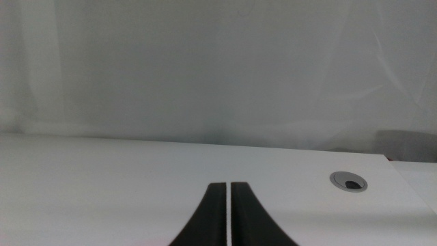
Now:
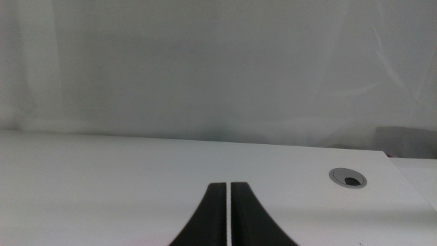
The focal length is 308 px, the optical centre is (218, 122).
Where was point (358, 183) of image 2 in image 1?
[359, 187]
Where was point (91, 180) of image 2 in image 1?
[92, 183]
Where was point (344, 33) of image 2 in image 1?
[344, 37]
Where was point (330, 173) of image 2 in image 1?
[330, 176]
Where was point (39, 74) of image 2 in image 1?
[41, 77]
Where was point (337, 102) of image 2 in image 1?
[338, 105]
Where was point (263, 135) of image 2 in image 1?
[263, 138]
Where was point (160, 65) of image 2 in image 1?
[161, 69]
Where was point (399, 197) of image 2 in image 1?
[399, 200]
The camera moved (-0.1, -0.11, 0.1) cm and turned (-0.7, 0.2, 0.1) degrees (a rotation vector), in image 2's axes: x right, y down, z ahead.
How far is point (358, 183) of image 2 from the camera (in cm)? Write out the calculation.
Same point in image 1: (359, 187)
Lens distortion: small
With the camera's turn undone = (359, 187) rotated by (0.7, -0.2, -0.1) degrees = (357, 183)
Disparity in x = 357 - 358 = -1 px, too small to triangulate
Estimated depth ≈ 48.7 cm
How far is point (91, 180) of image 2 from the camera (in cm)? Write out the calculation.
Same point in image 1: (92, 183)
Lens distortion: small
With the camera's turn undone = (92, 183) rotated by (0.7, -0.2, -0.1) degrees = (91, 179)
Disparity in y = 179 - 180 = -1 px, too small to triangulate
Estimated depth ≈ 45.3 cm
